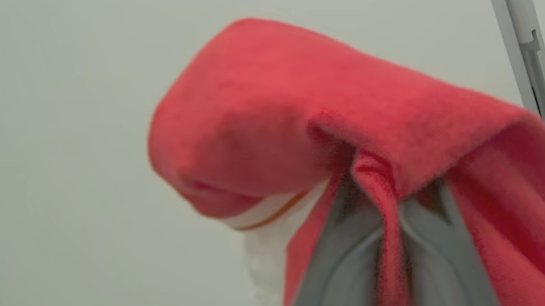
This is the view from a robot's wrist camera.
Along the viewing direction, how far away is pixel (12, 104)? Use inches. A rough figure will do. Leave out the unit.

21

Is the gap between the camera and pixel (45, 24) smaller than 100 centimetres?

yes

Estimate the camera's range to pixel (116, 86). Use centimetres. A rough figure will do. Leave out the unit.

56

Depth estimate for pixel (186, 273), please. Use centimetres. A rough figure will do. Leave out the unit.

61

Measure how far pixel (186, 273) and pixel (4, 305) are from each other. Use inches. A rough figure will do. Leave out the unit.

7

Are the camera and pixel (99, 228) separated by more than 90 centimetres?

no

